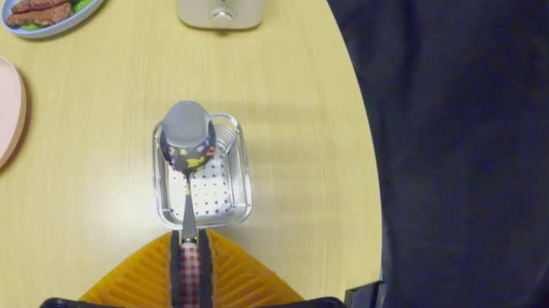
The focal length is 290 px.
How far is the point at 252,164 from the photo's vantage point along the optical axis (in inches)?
13.43

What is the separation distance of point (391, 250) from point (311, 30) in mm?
896

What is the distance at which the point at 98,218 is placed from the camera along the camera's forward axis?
0.908 ft

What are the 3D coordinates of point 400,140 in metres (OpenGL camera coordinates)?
(0.440, 0.035, -0.919)

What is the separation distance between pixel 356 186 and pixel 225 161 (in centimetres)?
17.8

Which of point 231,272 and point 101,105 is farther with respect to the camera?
point 101,105

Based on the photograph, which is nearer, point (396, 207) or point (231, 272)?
point (231, 272)

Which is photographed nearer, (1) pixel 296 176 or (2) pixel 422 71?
(1) pixel 296 176

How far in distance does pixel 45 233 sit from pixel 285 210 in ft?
0.961

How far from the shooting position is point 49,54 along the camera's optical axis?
0.296 meters

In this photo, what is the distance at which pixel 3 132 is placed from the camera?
247 mm

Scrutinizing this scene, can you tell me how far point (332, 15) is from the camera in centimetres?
44.1

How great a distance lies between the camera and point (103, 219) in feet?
0.913

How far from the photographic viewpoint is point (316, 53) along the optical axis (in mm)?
407

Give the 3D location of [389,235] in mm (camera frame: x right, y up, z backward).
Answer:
(443, -355, -958)

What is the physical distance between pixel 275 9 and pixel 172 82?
0.229m

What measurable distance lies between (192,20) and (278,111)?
189 mm

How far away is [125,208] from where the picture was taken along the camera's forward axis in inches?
11.38

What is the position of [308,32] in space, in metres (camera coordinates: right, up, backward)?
(0.063, 0.216, -0.415)

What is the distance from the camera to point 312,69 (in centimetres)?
39.7

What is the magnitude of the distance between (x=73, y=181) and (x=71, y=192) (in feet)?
0.051

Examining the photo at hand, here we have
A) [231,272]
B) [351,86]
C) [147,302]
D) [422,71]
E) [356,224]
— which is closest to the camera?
[147,302]

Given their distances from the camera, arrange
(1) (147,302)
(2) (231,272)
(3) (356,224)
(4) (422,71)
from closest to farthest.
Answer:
(1) (147,302) → (2) (231,272) → (3) (356,224) → (4) (422,71)
